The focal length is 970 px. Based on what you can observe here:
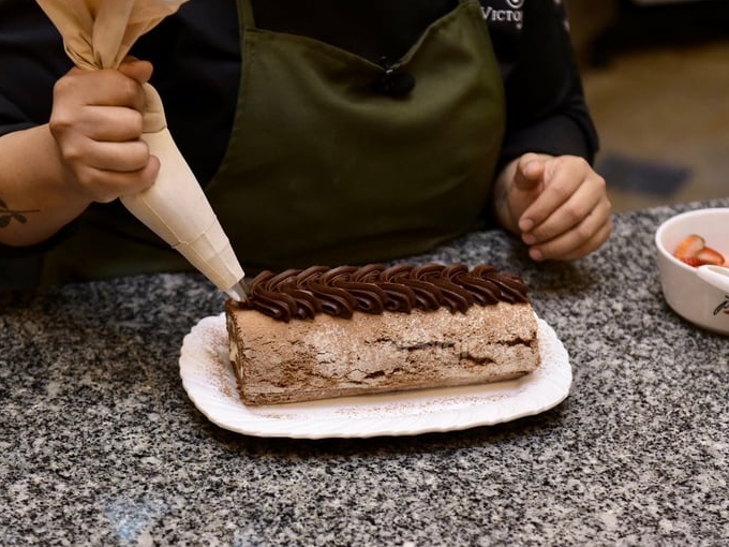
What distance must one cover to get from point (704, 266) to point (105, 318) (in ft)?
2.07

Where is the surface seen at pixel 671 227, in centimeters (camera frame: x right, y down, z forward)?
(35, -5, 109)

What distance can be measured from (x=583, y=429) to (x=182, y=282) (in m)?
0.48

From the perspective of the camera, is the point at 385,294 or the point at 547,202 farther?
the point at 547,202

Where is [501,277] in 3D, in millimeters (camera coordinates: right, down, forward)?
(133, 4, 941)

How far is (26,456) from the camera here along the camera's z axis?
0.84 metres

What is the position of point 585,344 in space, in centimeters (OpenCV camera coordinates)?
(23, 7, 100)

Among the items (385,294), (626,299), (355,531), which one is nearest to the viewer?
(355,531)

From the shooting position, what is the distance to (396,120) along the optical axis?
44.3 inches

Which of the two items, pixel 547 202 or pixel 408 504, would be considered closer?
pixel 408 504

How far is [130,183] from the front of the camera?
0.81 m

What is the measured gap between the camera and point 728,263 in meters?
1.06

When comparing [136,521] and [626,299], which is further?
[626,299]

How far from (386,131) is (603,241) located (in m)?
0.29

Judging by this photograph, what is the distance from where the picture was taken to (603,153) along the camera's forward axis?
310 centimetres

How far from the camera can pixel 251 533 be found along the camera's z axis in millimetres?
758

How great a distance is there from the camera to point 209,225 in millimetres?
858

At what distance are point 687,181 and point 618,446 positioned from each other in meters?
2.25

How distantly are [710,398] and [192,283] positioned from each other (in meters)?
0.57

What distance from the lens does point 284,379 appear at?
88cm

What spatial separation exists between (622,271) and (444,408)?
35 centimetres

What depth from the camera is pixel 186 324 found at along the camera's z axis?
1.04 meters

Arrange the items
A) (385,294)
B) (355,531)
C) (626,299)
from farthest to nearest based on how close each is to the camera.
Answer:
(626,299) → (385,294) → (355,531)
